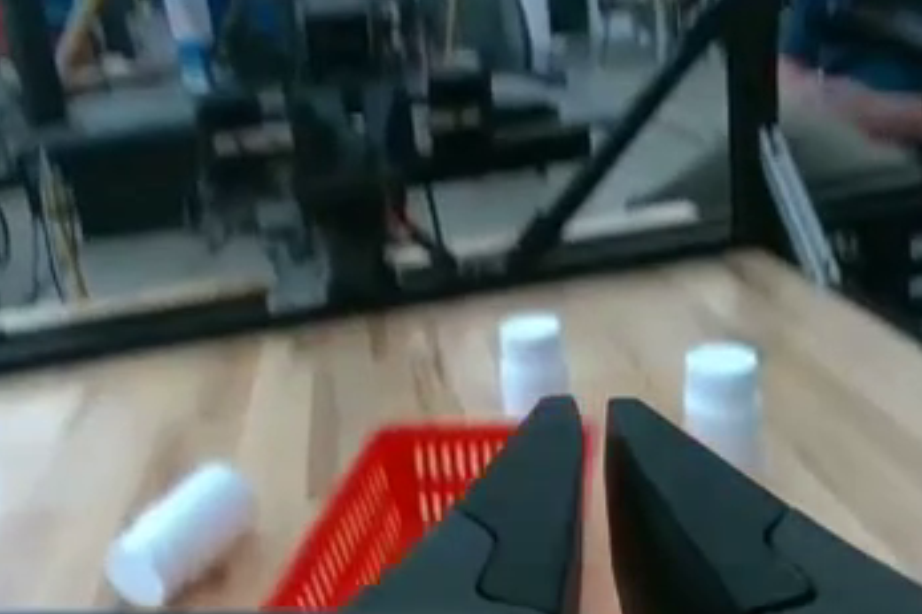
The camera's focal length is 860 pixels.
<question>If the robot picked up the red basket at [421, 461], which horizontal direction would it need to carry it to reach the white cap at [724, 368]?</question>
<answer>Right.</answer>
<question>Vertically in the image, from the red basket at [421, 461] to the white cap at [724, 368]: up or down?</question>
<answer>Up.</answer>
